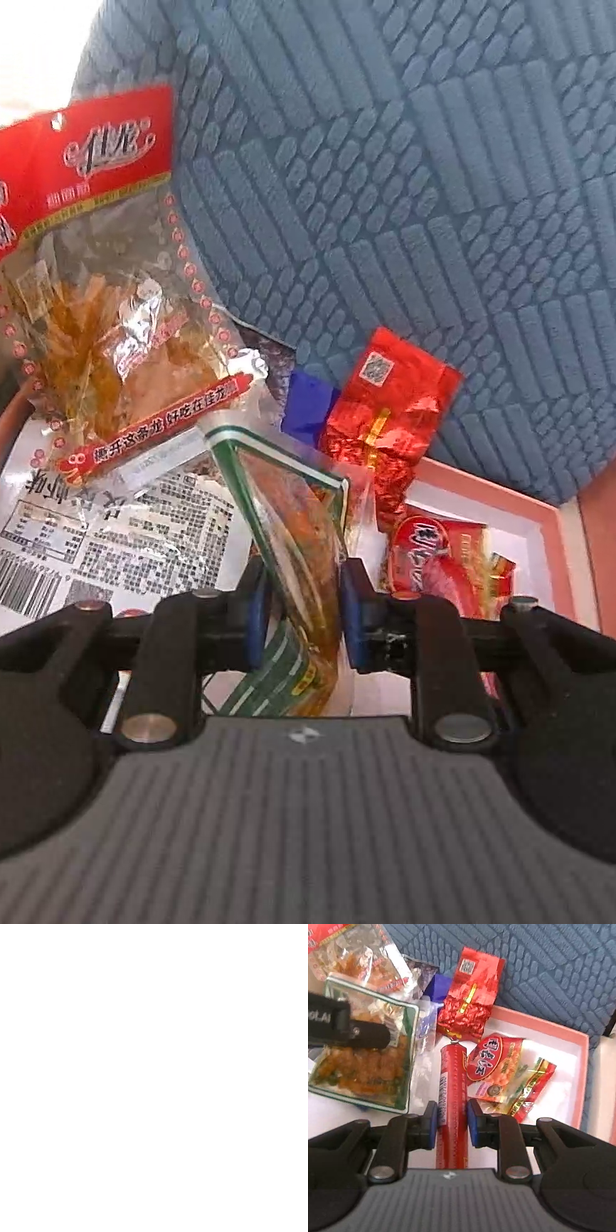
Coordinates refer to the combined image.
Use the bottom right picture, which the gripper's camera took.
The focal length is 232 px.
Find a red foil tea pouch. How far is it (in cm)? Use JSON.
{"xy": [469, 998], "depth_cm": 23.7}
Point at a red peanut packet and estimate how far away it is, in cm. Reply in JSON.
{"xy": [499, 1069], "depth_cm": 20.2}
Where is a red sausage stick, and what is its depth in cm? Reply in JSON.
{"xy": [451, 1104], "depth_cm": 13.2}
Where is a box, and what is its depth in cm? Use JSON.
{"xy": [582, 1076], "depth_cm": 18.8}
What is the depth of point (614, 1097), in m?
0.186
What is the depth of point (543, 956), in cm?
19.2
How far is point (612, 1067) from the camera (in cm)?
20.7
